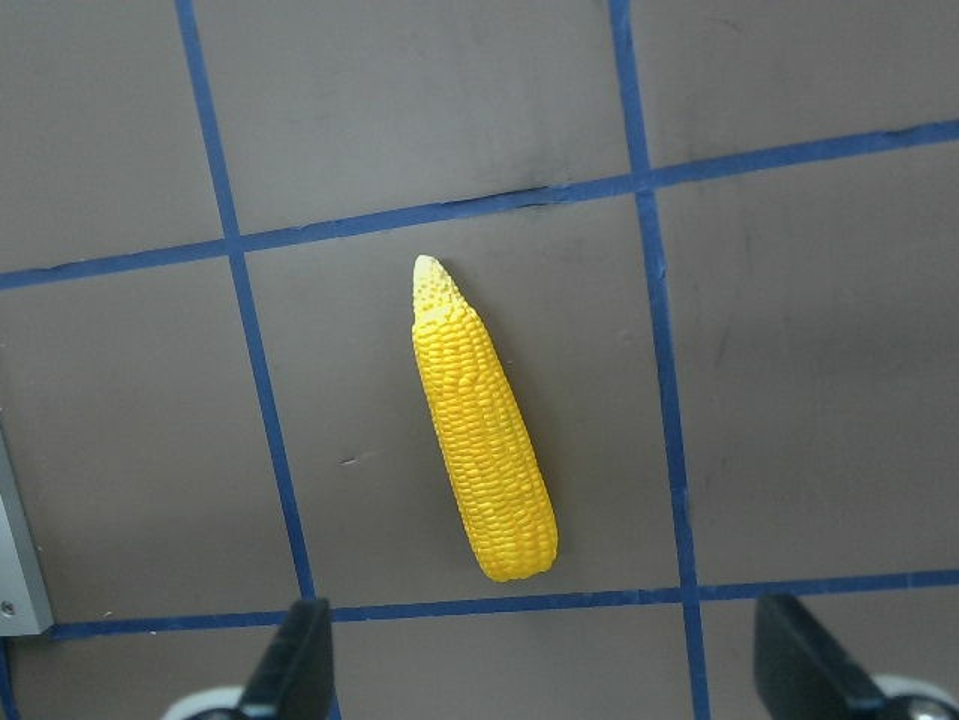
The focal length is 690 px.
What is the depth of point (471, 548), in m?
0.426
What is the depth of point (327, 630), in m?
0.142
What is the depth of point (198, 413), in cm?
43.3
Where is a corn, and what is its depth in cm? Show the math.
Location: (477, 420)
Endpoints: (426, 257), (526, 576)
Size in pixels = √((526 - 426)² + (576 - 257)²) = 334 px
Real size ≈ 17.9 cm
Depth = focal length · real size / size in pixels = 690 · 17.9 / 334 = 37.0 cm
